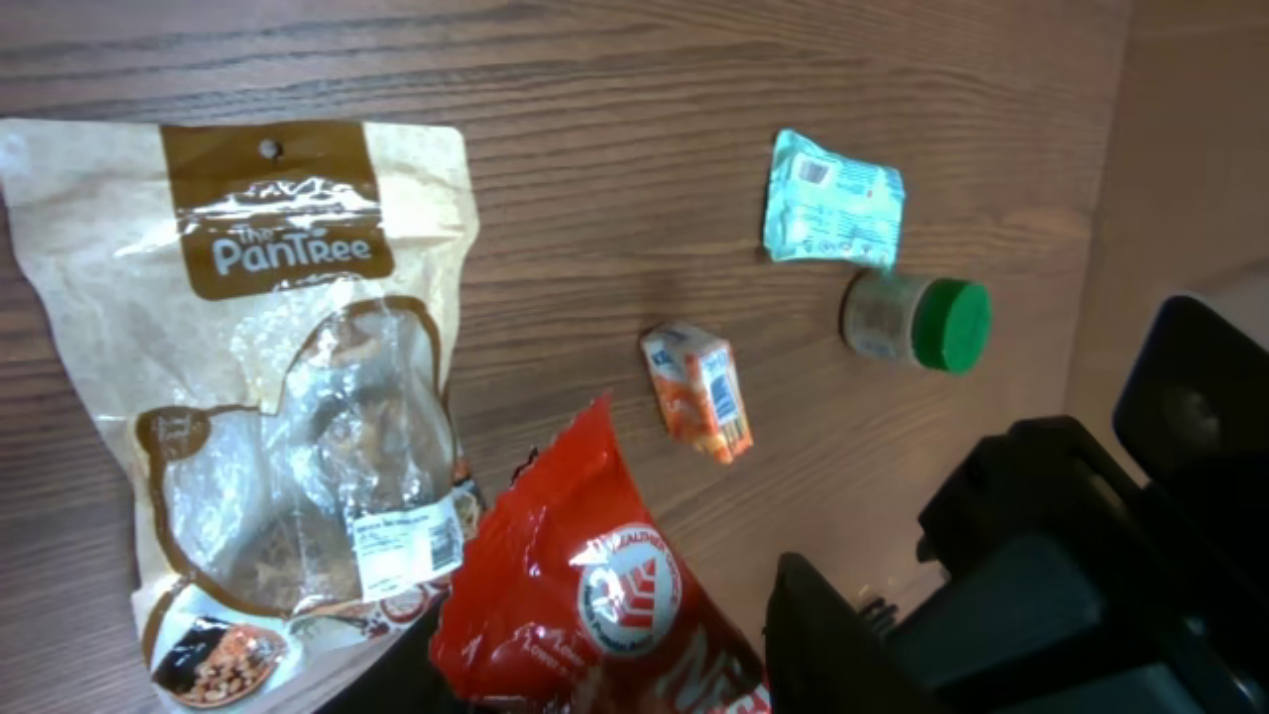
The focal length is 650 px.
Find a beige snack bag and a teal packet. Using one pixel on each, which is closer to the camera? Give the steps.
Beige snack bag: pixel (240, 250), depth ≈ 23.0 cm
Teal packet: pixel (835, 197), depth ≈ 43.2 cm
Comparison: 23.0 < 43.2
Closer to the camera: beige snack bag
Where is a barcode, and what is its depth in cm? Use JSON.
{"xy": [443, 534], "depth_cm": 29.4}
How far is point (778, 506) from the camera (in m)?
0.502
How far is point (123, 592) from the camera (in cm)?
24.6
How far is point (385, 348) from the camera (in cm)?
26.9
